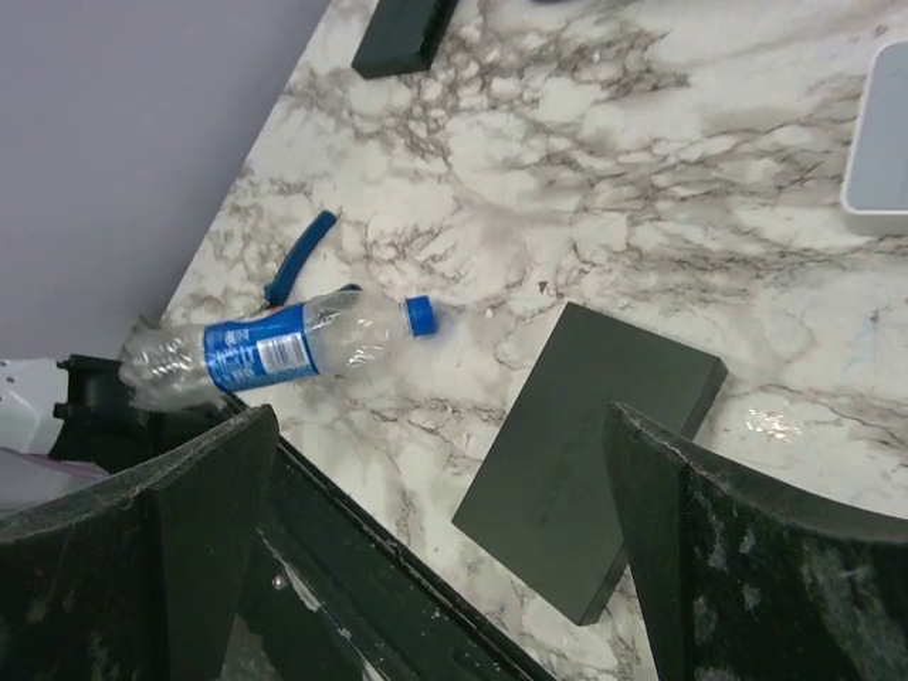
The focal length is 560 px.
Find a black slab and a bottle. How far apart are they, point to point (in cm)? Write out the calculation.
Black slab: pixel (536, 507), depth ≈ 32.1 cm
Bottle: pixel (180, 368), depth ≈ 42.6 cm
Difference across the image ≈ 27.0 cm
Depth difference = 42.6 − 32.1 = 10.5 cm
Total distance = √(difference across the image² + depth difference²) = √(27.0² + 10.5²) = 29.0 cm
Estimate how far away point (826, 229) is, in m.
0.30
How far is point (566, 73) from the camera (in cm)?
44.9
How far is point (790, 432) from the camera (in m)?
0.28
